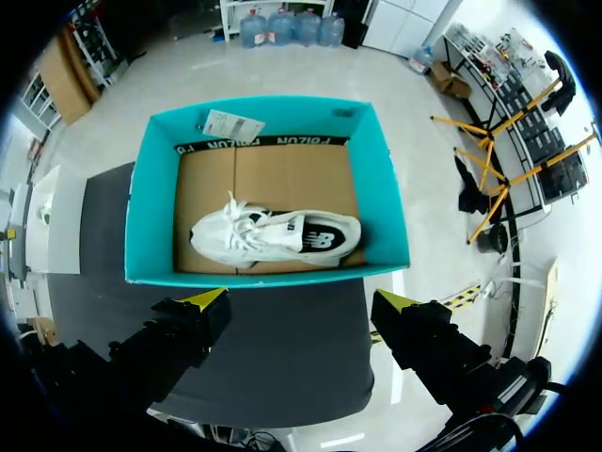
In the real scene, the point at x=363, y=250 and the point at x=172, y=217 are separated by 0.396 meters, point to point.
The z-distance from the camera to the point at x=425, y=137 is 1.484 meters.
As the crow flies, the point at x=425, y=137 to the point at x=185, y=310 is 2.028 meters.
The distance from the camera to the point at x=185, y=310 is 0.068 meters.
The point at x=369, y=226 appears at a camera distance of 0.358 meters.
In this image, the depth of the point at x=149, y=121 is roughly 0.241 meters.
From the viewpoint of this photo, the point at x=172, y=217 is 0.352 meters away.
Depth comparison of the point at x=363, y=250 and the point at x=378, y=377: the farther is the point at x=378, y=377.
